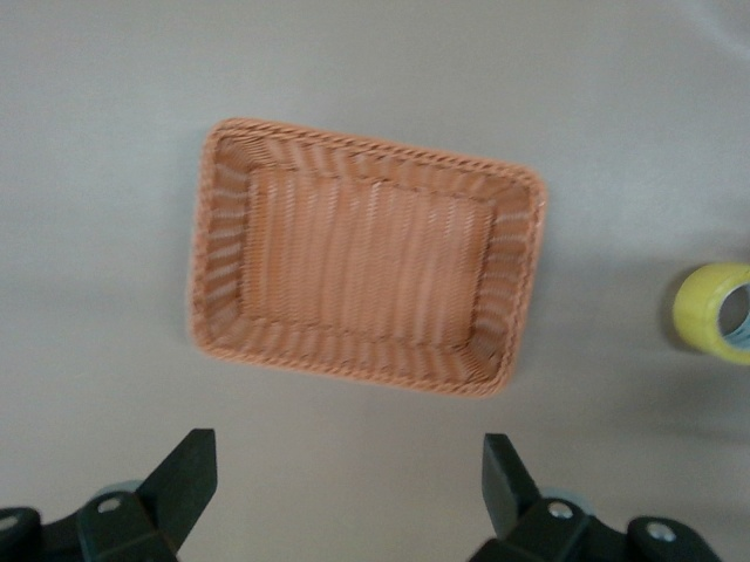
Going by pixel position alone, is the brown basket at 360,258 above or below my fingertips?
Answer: above
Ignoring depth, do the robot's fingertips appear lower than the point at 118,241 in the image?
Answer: yes
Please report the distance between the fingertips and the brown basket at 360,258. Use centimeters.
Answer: 36.9 centimeters
